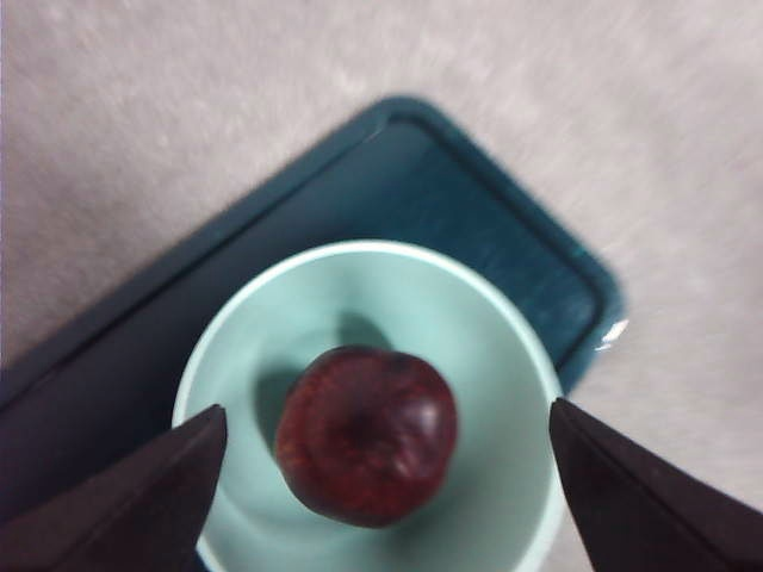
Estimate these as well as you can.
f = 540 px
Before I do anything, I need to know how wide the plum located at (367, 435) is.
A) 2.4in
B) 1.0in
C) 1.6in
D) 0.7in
A
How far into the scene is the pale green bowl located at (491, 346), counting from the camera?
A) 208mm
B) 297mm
A
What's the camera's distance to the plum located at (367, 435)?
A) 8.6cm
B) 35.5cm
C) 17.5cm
C
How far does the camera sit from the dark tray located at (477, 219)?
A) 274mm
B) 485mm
A
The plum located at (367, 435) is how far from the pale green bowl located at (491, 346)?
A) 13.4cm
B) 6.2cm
B
